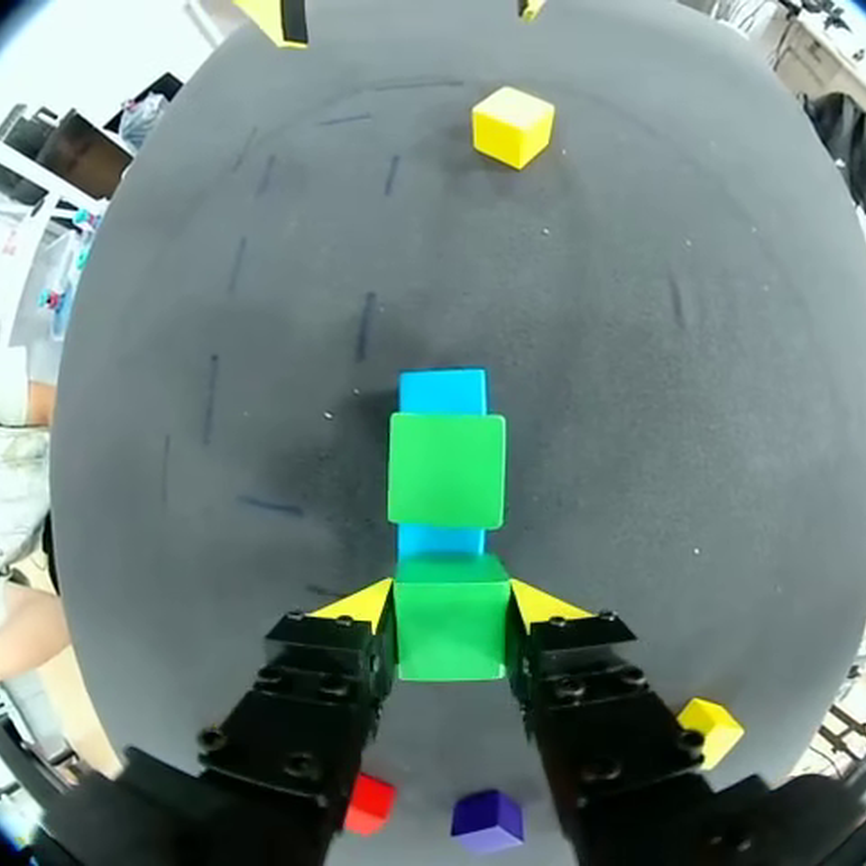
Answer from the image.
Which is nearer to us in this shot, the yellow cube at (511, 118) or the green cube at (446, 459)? The green cube
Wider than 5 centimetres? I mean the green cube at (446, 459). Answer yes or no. No
